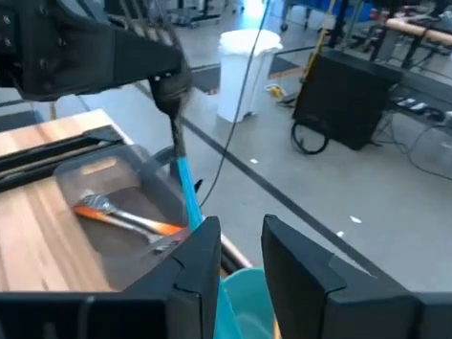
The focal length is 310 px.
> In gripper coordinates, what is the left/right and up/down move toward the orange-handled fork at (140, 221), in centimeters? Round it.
left 12 cm, then down 18 cm
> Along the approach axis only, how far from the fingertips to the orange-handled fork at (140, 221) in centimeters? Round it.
32 cm
